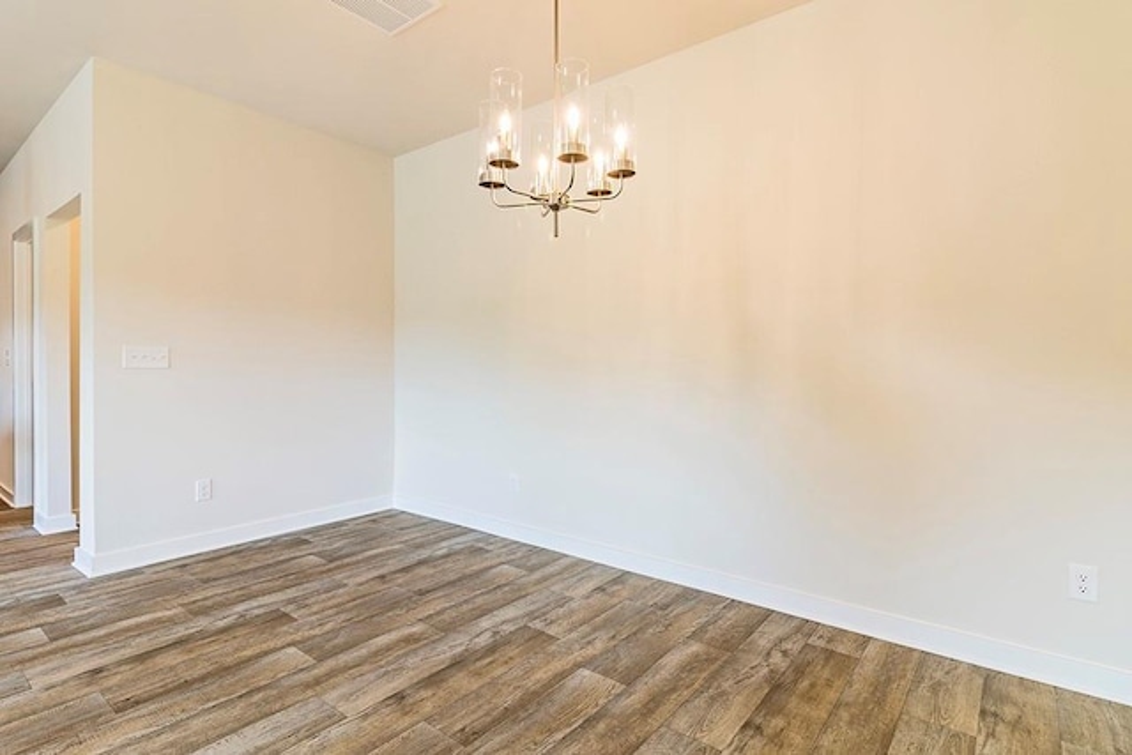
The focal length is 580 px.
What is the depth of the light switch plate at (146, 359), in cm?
328.1
